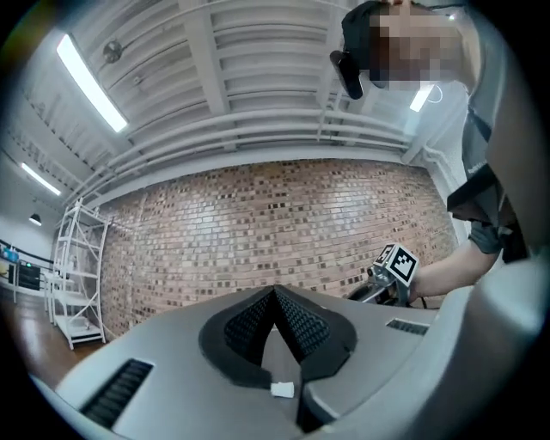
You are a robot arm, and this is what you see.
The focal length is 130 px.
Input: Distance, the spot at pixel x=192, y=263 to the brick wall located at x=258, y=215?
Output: It's about 783 millimeters.
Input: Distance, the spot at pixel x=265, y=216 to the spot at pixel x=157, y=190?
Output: It's about 1577 millimeters.
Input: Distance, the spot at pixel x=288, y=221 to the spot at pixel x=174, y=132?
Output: It's about 1570 millimeters.
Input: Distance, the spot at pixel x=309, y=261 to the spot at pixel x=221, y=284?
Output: It's about 785 millimeters.
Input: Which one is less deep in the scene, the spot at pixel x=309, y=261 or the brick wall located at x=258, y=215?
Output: The spot at pixel x=309, y=261 is closest.
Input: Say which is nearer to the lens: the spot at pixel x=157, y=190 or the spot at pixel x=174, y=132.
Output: The spot at pixel x=174, y=132 is closer to the camera.
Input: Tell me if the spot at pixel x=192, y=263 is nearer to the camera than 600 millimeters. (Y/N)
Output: N
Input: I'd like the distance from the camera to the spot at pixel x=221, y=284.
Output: It's about 990 millimeters away.
